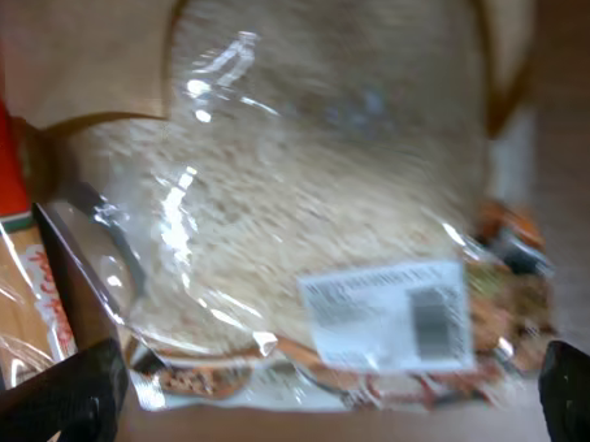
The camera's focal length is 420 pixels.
### Is the white label at 387,312 small enough across to fit a 10 centimeters opening? (Y/N)
Y.

### depth of the white label at 387,312
[cm] Number only.
13.0

